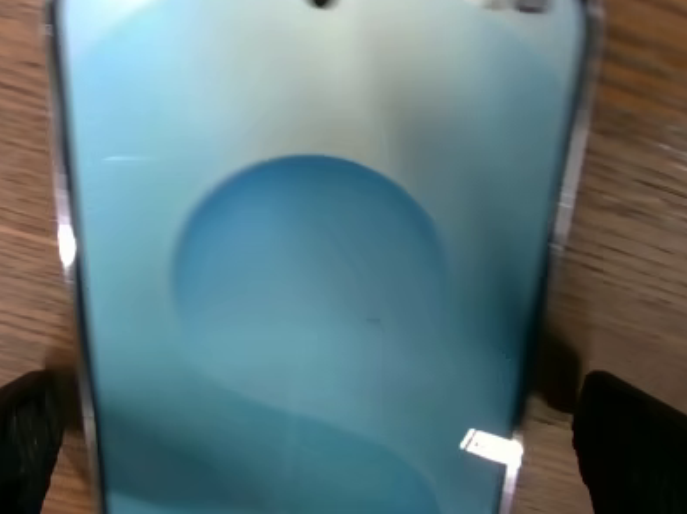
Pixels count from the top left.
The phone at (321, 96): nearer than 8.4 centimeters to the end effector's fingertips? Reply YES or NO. YES
